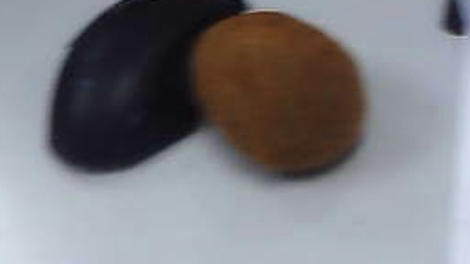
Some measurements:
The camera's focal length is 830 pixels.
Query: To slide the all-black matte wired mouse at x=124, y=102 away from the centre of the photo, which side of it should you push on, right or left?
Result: right
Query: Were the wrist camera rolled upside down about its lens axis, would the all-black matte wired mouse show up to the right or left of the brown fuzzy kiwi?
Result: right
